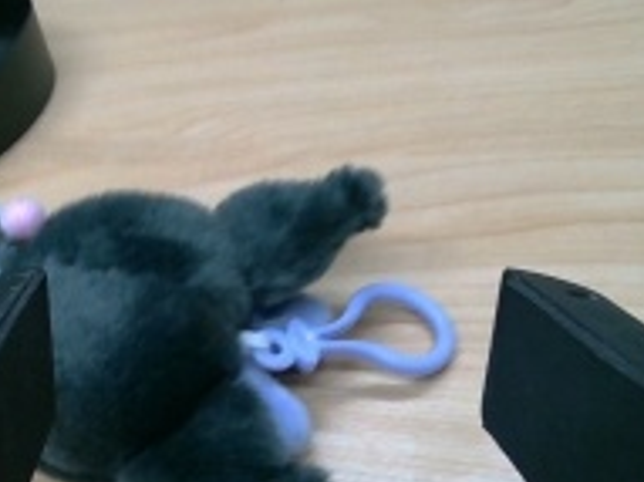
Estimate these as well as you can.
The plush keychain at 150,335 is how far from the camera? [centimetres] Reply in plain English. 14.0 cm from the camera.
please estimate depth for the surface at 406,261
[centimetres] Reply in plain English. Somewhere near 21.0 cm.
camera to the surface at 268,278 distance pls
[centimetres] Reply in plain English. The camera is 17.1 cm from the surface at 268,278.
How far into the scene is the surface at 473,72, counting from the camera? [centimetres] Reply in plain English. That's 27.6 cm.
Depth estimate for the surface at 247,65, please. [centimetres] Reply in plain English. Its depth is about 29.8 cm.
